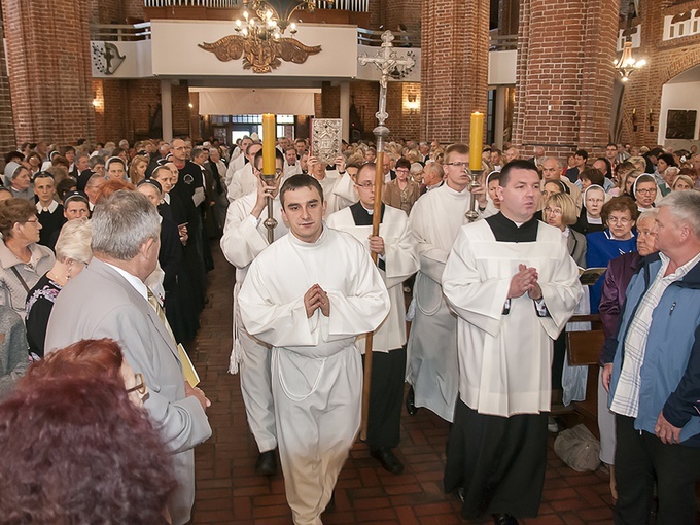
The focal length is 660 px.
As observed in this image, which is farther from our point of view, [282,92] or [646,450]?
[282,92]

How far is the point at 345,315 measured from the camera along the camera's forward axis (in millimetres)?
3636

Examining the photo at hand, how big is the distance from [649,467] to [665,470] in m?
0.20

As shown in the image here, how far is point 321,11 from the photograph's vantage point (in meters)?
21.0

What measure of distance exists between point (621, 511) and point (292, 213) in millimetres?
2436

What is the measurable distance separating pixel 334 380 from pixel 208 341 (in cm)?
404

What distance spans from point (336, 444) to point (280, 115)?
23.1 m

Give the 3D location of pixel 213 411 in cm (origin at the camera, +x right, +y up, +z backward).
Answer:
(-116, -127, -565)

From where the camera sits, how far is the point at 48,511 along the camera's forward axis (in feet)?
3.84

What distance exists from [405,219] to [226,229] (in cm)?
140

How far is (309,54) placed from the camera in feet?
68.7

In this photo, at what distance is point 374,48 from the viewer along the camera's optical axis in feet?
68.8

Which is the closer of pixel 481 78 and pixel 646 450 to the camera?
pixel 646 450

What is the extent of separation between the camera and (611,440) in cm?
433

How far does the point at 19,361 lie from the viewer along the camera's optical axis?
10.7 feet

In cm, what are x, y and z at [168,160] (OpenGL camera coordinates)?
(-255, 144, -931)

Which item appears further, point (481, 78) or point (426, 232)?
point (481, 78)

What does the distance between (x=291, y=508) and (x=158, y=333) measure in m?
1.72

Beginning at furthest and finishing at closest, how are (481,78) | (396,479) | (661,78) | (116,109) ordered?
(116,109), (661,78), (481,78), (396,479)

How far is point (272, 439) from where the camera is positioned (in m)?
4.61

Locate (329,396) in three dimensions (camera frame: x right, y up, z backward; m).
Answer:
(-0.11, -0.76, -3.74)

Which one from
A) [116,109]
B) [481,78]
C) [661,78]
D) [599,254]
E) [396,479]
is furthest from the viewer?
[116,109]

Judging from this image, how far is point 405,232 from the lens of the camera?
497 cm
